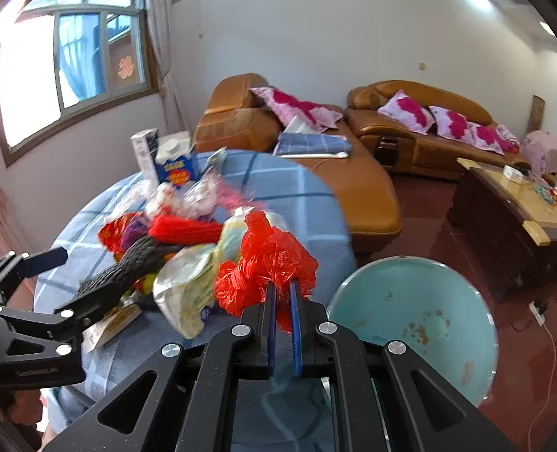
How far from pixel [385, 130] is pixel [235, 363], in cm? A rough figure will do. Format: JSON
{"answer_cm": 184}

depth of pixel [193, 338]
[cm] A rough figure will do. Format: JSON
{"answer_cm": 18}

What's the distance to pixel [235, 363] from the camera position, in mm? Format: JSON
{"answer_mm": 64}

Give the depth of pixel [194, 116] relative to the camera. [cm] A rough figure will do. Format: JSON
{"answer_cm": 239}

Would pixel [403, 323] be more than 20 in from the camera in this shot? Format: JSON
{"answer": false}

